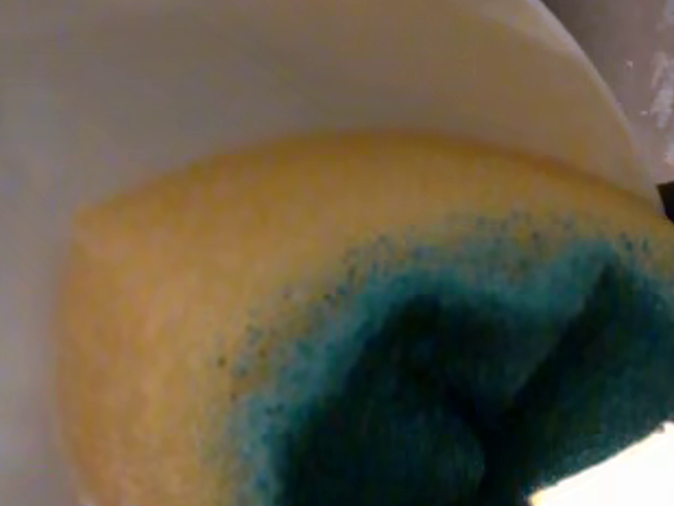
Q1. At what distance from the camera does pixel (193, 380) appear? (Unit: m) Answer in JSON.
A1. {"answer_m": 0.074}

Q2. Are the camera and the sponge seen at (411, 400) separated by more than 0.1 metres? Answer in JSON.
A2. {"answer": false}

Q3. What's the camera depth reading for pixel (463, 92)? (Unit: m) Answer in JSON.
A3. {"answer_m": 0.089}

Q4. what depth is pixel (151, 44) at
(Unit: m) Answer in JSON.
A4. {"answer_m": 0.080}

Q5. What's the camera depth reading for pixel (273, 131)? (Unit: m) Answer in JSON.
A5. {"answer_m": 0.087}

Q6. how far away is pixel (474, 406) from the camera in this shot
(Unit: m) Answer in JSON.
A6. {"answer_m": 0.084}

